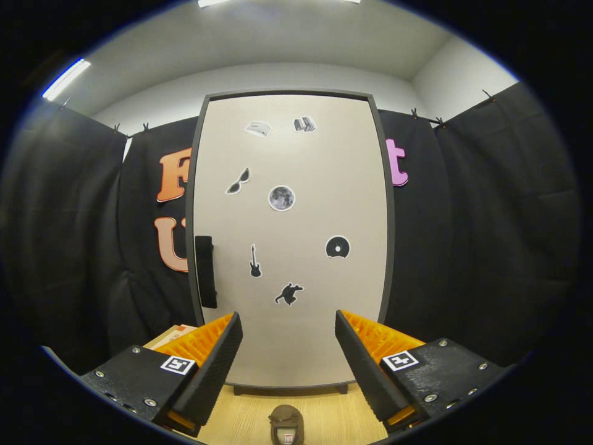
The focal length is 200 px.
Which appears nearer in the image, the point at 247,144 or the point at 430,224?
the point at 247,144

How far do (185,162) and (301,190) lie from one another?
2.764 feet

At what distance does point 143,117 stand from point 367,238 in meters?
1.568

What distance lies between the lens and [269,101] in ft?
1.121

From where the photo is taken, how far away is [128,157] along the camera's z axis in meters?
0.878

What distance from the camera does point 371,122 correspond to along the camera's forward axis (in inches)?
13.65

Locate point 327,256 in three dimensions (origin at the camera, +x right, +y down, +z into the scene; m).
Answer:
(0.053, 0.065, 0.335)

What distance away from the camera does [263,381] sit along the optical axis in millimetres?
330

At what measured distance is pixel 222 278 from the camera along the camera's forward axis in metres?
0.330

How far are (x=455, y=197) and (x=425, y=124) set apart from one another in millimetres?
499

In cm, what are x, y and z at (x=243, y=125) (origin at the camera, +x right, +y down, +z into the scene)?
(-10.0, -21.7, 33.9)

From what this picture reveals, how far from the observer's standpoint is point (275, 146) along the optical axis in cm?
33.9

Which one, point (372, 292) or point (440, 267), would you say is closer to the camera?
point (372, 292)

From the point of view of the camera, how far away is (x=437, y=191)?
78.4 cm

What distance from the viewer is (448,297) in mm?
694

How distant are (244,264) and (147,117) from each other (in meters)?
1.405

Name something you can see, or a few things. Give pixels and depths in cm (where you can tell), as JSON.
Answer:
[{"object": "dark vertical handle", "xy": [204, 271], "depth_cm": 30.0}, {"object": "dark brownish shoe", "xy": [287, 423]}, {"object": "shoe cabinet", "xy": [379, 185], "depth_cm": 34.1}, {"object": "wooden floor", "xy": [249, 419]}]

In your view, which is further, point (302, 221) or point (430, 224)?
point (430, 224)
